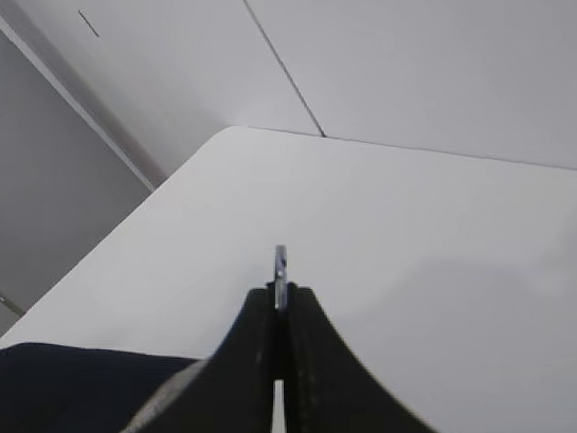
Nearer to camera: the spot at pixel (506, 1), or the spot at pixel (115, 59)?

The spot at pixel (506, 1)

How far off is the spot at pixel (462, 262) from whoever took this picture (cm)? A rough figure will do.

35 centimeters

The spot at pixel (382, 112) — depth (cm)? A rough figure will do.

45 centimeters

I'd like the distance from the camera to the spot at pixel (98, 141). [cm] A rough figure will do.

111 centimeters

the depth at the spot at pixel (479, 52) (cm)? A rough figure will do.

33 centimeters

